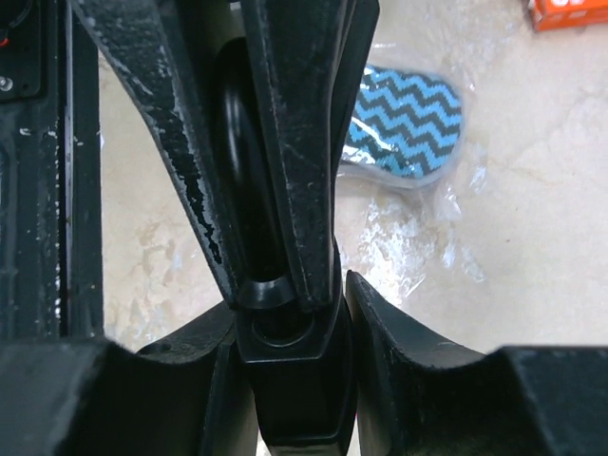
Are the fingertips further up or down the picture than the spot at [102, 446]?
up
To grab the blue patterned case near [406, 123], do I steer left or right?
right
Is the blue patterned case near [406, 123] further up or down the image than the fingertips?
up
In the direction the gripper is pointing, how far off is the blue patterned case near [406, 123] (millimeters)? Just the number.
154
